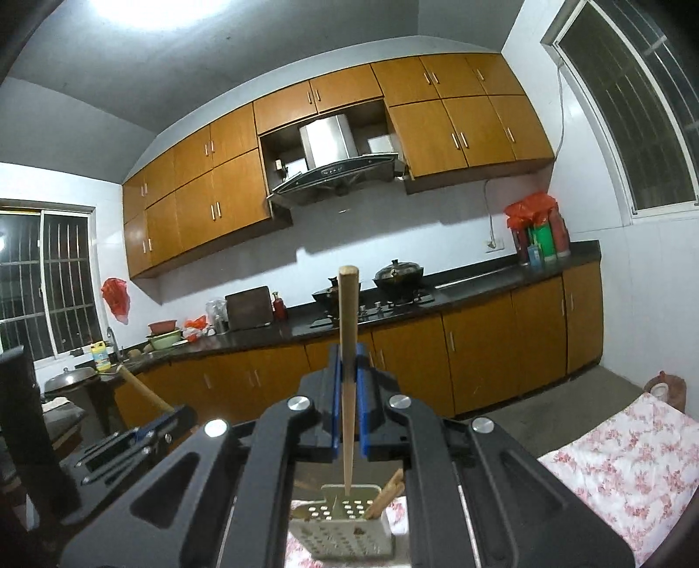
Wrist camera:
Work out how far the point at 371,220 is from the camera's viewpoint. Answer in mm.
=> about 1917mm
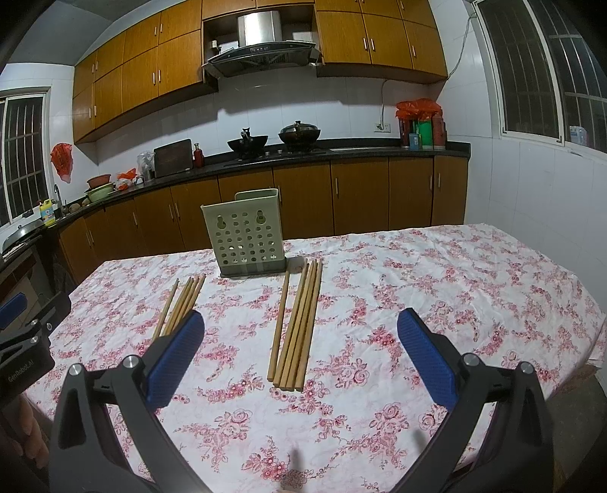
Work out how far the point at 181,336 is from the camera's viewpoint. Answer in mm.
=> about 87mm
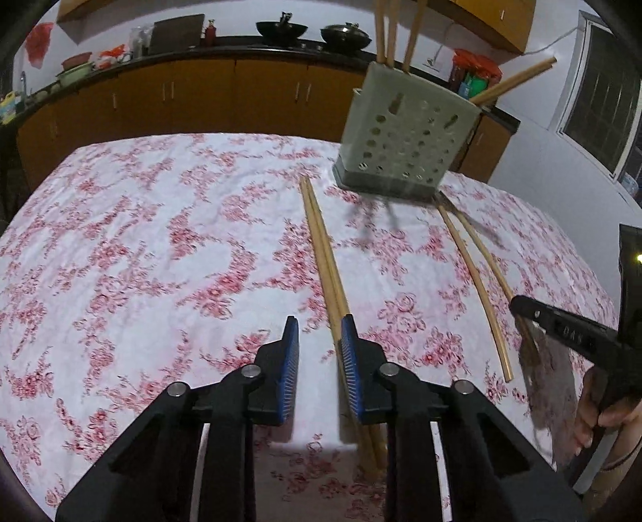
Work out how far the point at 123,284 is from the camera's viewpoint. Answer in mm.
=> about 135mm
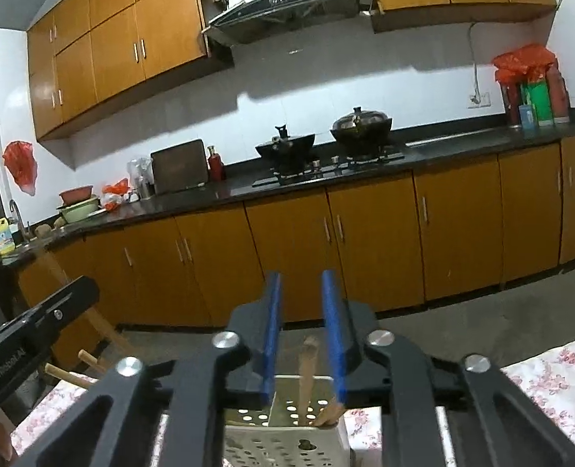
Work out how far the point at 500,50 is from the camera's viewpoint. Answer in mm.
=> about 1394mm
